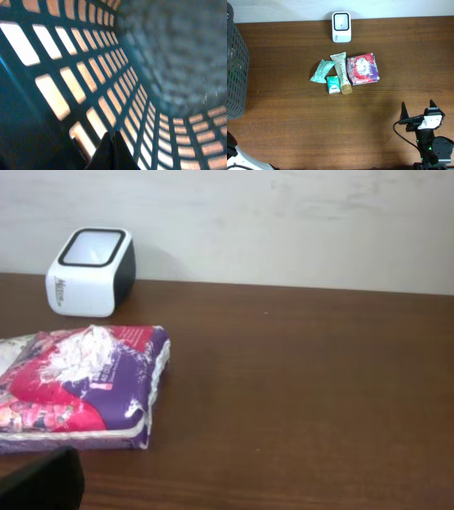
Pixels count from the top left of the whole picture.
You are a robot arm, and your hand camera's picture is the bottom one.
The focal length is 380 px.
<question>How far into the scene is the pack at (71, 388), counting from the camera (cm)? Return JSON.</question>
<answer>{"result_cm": 30.8}</answer>
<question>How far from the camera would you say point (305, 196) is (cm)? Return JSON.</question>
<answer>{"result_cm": 55.6}</answer>
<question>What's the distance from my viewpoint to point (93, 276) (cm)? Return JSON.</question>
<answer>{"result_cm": 51.1}</answer>
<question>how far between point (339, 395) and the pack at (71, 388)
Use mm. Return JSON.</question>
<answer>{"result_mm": 245}</answer>
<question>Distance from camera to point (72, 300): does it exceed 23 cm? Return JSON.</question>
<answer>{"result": true}</answer>
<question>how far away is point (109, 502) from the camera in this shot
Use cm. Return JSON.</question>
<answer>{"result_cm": 28.7}</answer>
